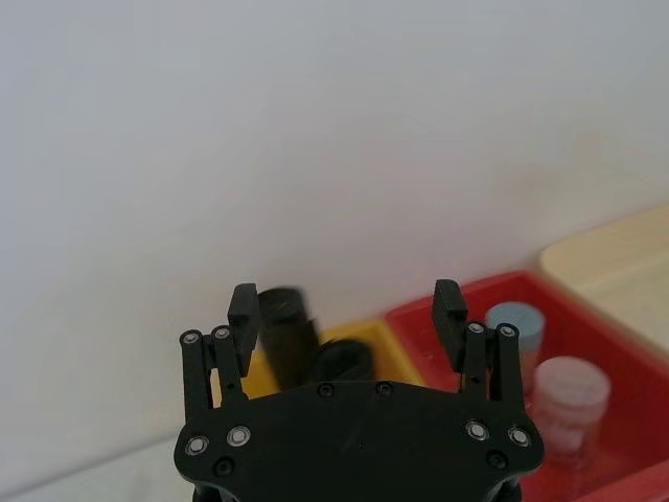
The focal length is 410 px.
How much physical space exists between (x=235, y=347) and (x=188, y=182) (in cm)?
21.3

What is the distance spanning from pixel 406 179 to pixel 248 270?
17.3 centimetres

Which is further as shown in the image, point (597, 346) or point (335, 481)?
point (597, 346)

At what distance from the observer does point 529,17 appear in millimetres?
385

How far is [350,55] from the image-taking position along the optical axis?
1.108 ft

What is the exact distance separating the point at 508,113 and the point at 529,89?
3.2 centimetres

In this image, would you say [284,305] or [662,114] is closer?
[284,305]

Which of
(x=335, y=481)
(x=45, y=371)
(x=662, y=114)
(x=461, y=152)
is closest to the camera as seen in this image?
(x=335, y=481)

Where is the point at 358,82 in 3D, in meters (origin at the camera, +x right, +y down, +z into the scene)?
(0.021, -0.145, 0.348)

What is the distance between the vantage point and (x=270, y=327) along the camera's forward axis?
0.315m

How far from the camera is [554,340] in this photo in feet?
1.411

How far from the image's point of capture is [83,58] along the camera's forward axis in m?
0.273

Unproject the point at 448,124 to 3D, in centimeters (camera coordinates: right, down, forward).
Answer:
(11.1, -12.3, 39.6)

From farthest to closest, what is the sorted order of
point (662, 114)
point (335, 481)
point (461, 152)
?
point (662, 114)
point (461, 152)
point (335, 481)

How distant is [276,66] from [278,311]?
192mm

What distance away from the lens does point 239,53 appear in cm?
30.7

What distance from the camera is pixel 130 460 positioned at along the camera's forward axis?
1.310ft

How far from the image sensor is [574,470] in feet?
1.097

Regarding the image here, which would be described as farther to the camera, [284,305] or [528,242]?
[528,242]

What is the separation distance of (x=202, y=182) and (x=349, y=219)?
0.138 m

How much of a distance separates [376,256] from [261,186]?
0.457 feet

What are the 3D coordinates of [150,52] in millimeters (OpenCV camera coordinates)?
(-129, -140, 286)

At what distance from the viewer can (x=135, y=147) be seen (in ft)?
0.996
